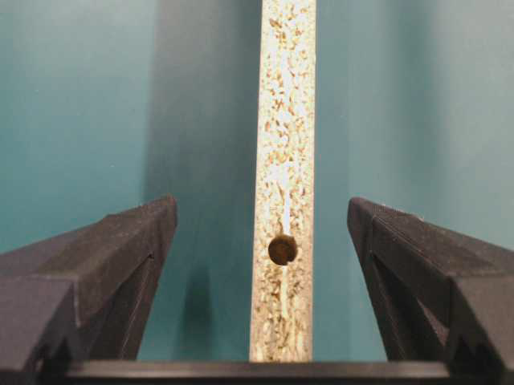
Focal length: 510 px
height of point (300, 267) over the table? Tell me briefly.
Relative to the table, the height of point (300, 267) is 2.0 inches.
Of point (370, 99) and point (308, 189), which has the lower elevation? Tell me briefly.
The one that's lower is point (370, 99).
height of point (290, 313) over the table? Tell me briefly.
Measured up from the table, point (290, 313) is at 2.1 inches.
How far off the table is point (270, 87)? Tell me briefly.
Relative to the table, the height of point (270, 87) is 2.0 inches.
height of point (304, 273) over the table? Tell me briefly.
Relative to the table, the height of point (304, 273) is 2.1 inches.
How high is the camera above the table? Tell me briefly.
The camera is 7.2 inches above the table.
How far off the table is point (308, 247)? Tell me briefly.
Measured up from the table, point (308, 247) is at 2.0 inches.
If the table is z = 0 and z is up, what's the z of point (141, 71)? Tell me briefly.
Point (141, 71) is 0.0 inches above the table.
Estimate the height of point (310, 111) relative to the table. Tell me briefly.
Relative to the table, the height of point (310, 111) is 2.0 inches.
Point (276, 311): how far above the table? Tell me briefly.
Relative to the table, the height of point (276, 311) is 2.1 inches.
